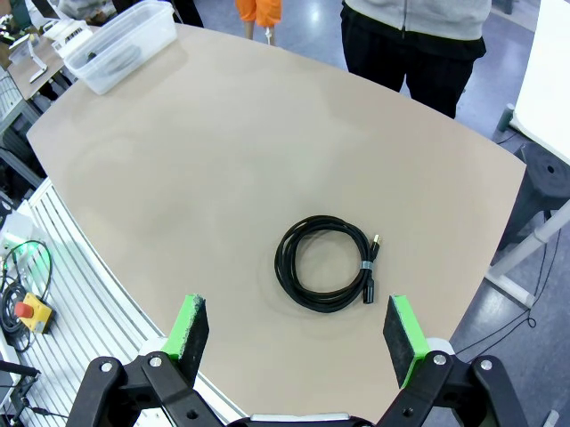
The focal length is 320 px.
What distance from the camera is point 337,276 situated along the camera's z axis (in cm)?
44.2

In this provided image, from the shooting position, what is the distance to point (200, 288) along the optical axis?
1.515 ft

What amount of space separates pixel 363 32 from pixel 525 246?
34.29 inches

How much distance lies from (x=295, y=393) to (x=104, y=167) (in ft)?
1.898

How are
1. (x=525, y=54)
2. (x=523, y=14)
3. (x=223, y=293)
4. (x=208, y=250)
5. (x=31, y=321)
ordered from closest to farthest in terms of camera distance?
(x=223, y=293) < (x=208, y=250) < (x=31, y=321) < (x=525, y=54) < (x=523, y=14)

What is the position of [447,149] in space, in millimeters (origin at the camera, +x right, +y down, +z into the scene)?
(280, -126, 504)

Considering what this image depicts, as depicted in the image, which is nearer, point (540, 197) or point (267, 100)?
point (267, 100)

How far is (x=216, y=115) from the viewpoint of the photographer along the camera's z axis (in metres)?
0.620

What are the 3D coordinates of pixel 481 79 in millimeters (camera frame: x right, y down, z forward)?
(1312, -963, 1741)

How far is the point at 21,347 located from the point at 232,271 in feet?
2.313

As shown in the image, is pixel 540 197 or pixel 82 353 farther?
pixel 540 197

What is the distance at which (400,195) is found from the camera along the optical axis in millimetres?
481

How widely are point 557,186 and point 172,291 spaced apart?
4.297 ft

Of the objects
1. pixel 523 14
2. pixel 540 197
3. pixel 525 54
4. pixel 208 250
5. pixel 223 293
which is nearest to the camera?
pixel 223 293

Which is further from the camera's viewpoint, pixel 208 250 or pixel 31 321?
pixel 31 321

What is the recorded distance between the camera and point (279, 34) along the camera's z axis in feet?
7.356

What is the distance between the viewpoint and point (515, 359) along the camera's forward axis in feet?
3.335

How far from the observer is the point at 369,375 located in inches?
14.76

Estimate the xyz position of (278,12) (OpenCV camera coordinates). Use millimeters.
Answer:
(-52, -1317, 1727)

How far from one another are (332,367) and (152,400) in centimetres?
34.0

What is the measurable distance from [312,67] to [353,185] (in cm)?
32.0

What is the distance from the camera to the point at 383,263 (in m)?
0.439

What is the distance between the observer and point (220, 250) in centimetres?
48.6
